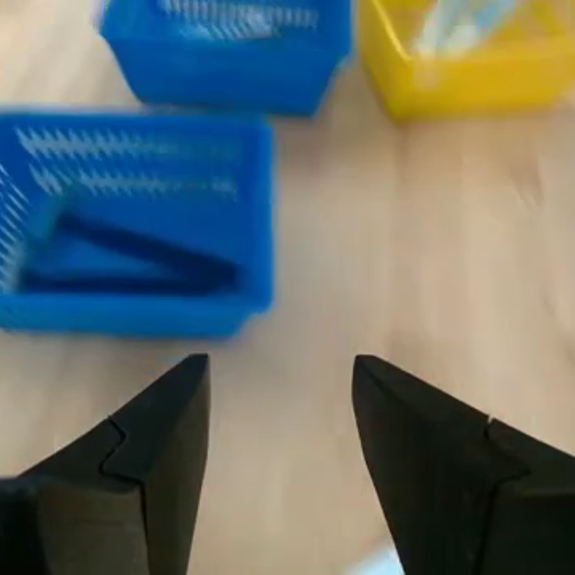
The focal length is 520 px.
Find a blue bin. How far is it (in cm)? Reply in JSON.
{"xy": [163, 176], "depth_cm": 29.6}
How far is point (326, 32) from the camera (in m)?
0.351
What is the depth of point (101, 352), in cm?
26.5
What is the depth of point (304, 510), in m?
0.232
